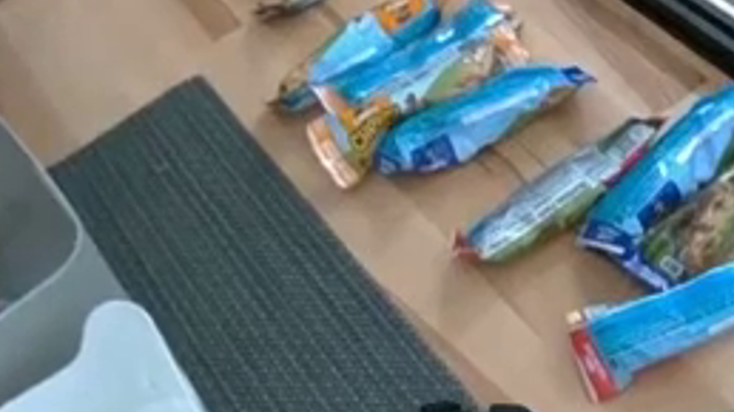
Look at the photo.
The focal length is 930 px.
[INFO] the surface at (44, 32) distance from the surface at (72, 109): 0.089 meters
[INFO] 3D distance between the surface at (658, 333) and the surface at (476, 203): 0.131 meters
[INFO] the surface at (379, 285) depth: 0.486 meters
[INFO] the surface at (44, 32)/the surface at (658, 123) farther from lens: the surface at (44, 32)
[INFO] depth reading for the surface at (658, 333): 0.413 meters
